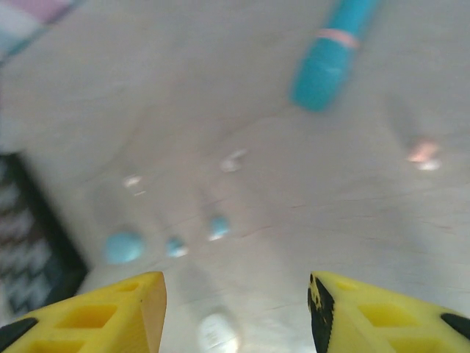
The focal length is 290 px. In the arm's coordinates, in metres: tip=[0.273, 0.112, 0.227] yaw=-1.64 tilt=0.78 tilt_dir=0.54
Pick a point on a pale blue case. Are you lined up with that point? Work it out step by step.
Pale blue case: at (123, 246)
Going straight down, the gripper lands at: (345, 243)
Gap right in the image ≈ -0.287 m
Gap up in the image ≈ -0.010 m
Image right, in the arm's axes = (cos(yaw), sin(yaw)) = (cos(-1.64), sin(-1.64)) = (-0.069, -0.998)
Image up, in the arm's axes = (-sin(yaw), cos(yaw)) = (0.998, -0.069)
Move = gap right × image right + gap up × image up = -0.287 × (-0.069, -0.998) + (-0.010) × (0.998, -0.069) = (0.010, 0.287) m
Goal = tip + move = (0.273, 0.112) + (0.010, 0.287) = (0.283, 0.399) m
Distance to move = √(0.010² + 0.287²) = 0.287 m
Lined up (within 0.02 m)? 0.287 ≥ 0.02, so no
